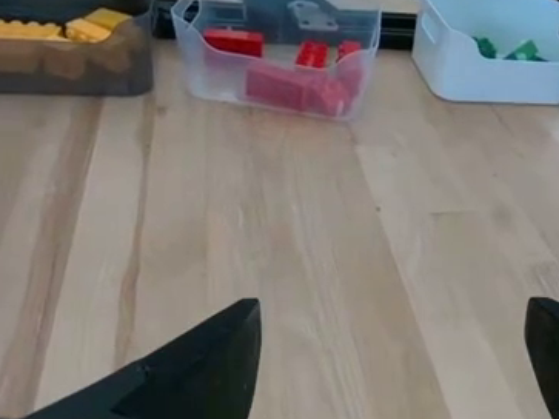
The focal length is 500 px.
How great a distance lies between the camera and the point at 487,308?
1.092ft

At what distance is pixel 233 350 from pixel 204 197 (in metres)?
0.317

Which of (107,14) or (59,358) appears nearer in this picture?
(59,358)

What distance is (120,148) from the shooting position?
0.437 m

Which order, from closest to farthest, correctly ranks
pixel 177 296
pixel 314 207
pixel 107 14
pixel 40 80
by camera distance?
pixel 177 296 → pixel 314 207 → pixel 40 80 → pixel 107 14

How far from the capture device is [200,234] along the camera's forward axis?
37.1 centimetres

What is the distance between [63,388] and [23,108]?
28.5 centimetres

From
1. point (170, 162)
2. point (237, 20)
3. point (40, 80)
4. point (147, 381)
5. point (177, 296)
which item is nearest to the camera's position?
point (147, 381)

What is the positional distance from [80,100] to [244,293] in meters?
0.266

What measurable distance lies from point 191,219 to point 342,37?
0.330 metres

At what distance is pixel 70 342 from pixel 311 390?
0.142m

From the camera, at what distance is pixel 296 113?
1.626 ft

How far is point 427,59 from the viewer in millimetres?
554

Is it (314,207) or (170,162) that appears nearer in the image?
(314,207)

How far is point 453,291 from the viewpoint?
34.3 cm

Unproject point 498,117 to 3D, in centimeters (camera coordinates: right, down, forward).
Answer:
(23.9, -10.0, 52.4)

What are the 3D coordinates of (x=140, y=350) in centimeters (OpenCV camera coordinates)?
(-8.0, 8.3, 30.0)

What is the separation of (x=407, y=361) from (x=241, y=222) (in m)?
0.159

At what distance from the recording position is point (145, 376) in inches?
2.83

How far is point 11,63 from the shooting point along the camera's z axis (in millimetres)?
471

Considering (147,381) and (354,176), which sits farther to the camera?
(354,176)

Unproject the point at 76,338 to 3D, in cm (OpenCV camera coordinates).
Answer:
(-11.7, 7.5, 30.4)

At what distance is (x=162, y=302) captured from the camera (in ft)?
1.069
